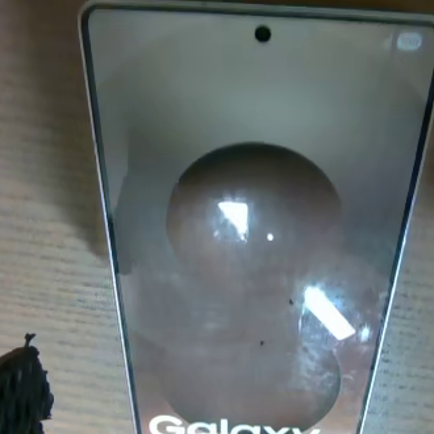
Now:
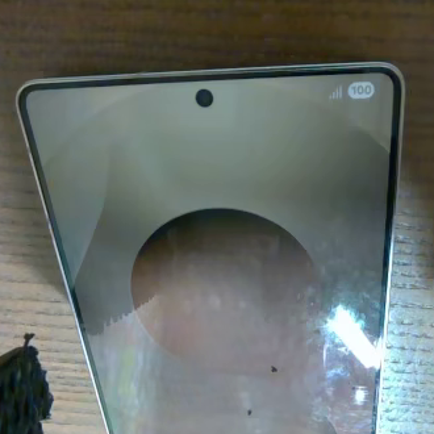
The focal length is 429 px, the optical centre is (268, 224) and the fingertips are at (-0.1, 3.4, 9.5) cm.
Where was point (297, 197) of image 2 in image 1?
[335, 141]
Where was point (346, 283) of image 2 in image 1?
[369, 227]
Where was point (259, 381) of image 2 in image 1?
[275, 312]
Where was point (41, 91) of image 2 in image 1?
[105, 11]
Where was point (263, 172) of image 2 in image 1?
[308, 113]
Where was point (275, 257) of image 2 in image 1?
[305, 196]
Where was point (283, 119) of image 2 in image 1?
[334, 62]
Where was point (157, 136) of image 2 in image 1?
[211, 67]
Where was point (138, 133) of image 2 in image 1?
[194, 63]
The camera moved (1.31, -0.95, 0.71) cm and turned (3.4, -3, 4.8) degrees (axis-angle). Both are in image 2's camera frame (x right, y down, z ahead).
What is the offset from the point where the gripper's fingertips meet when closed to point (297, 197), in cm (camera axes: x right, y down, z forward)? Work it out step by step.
In image 1: (335, 141)
Lens distortion: small
Corrected for the turn = (335, 141) rotated by (-3.4, 3, -4.8) degrees = (351, 160)
Parallax in x = 351 - 297 = 54 px
Pixels from centre = 351 - 268 = 83 px
Depth = (focal length * move right - pixels from centre * move ahead) / parallax = (429 * 1.31 - 83 * 0.71) / 54 = (561.99 - 58.93) / 54 = 503.06 / 54 = 9.3 cm
Right of the camera = (x - centre x) * depth / focal length = (297 - 268) * 9.3 / 429 = 0.6 cm
Down from the camera = (y - centre y) * depth / focal length = (197 - 224) * 9.3 / 429 = -0.6 cm
From the fingertips = (right, down, depth) - fingertips = (0.6, -0.6, 9.3) - (-0.1, 3.4, 9.5) = (0.7, -4.0, -0.2) cm
If I closed now, would that point be between the fingertips? no
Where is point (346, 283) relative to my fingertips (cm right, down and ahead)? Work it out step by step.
In image 1: (369, 227)
Lens distortion: small
Corrected for the turn = (369, 227) rotated by (-3.4, 3, -4.8) degrees = (394, 243)
Parallax in x = 394 - 346 = 48 px
Pixels from centre = 394 - 268 = 126 px
Depth = (focal length * move right - pixels from centre * move ahead) / parallax = (429 * 1.31 - 126 * 0.71) / 48 = (561.99 - 89.46) / 48 = 472.53 / 48 = 9.8 cm
Right of the camera = (x - centre x) * depth / focal length = (346 - 268) * 9.8 / 429 = 1.8 cm
Down from the camera = (y - centre y) * depth / focal length = (283 - 224) * 9.8 / 429 = 1.3 cm
From the fingertips = (right, down, depth) - fingertips = (1.8, 1.3, 9.8) - (-0.1, 3.4, 9.5) = (1.9, -2.1, 0.3) cm
If I closed now, would that point be between the fingertips? maybe
